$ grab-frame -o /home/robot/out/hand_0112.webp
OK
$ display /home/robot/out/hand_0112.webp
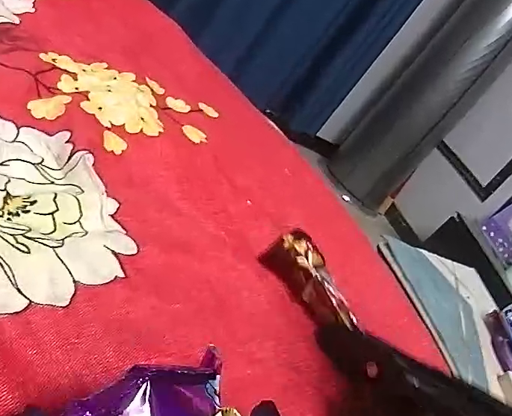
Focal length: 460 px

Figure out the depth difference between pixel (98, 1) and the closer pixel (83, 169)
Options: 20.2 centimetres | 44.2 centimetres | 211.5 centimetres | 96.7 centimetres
20.2 centimetres
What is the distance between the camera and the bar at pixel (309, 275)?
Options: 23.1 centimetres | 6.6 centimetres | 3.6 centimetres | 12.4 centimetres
23.1 centimetres
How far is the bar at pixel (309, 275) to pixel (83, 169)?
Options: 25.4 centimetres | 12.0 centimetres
12.0 centimetres
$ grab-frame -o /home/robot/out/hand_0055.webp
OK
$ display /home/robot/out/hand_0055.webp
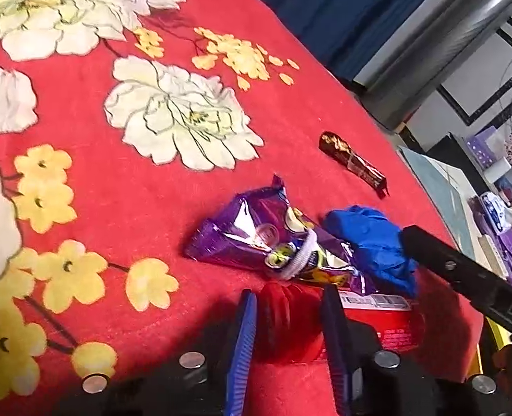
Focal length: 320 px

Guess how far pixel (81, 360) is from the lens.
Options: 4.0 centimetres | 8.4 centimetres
8.4 centimetres
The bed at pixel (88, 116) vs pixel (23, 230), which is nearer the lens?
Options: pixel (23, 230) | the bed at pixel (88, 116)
pixel (23, 230)
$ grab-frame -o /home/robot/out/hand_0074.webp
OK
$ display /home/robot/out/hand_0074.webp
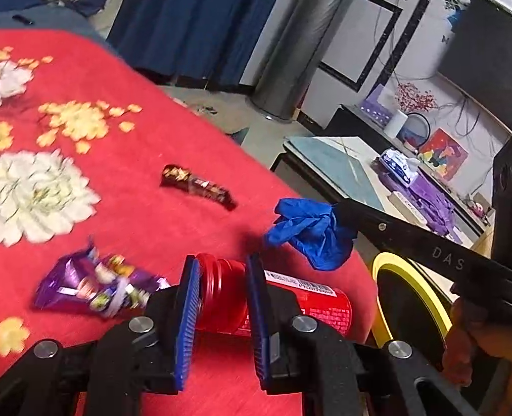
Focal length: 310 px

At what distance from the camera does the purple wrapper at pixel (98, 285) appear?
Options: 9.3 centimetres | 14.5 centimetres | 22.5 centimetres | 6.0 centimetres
14.5 centimetres
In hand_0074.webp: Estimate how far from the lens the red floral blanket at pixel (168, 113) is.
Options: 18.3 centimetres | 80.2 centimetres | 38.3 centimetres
38.3 centimetres
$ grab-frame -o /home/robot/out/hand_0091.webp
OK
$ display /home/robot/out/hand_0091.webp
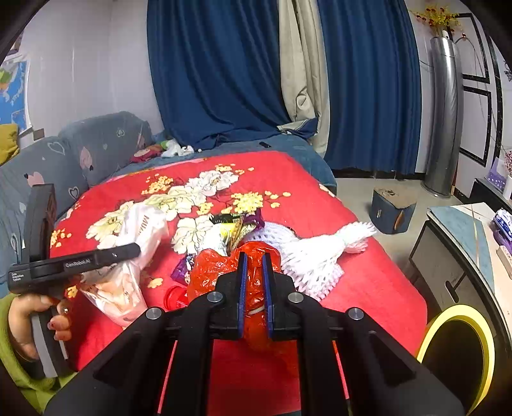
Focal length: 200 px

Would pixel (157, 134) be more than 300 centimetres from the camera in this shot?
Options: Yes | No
No
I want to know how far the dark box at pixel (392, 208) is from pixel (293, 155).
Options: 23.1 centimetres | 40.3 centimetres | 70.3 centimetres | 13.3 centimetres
70.3 centimetres
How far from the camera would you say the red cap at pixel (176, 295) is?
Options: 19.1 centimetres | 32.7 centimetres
19.1 centimetres
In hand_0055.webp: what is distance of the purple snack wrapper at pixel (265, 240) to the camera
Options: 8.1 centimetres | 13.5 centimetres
13.5 centimetres
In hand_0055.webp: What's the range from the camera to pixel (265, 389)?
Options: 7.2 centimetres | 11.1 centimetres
11.1 centimetres
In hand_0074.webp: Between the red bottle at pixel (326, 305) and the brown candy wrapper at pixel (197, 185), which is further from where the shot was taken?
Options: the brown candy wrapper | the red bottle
the brown candy wrapper
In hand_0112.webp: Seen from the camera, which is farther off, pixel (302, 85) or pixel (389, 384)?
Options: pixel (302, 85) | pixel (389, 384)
pixel (302, 85)
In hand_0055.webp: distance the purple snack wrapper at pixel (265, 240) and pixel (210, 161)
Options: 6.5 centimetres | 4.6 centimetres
6.5 centimetres
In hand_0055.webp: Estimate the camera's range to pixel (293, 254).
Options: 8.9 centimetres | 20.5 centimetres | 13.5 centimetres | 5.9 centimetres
13.5 centimetres
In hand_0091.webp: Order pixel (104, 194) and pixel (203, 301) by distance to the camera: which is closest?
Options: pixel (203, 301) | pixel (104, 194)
pixel (203, 301)
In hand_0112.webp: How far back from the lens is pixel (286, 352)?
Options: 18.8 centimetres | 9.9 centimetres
18.8 centimetres
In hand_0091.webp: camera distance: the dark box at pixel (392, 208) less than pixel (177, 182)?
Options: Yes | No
No
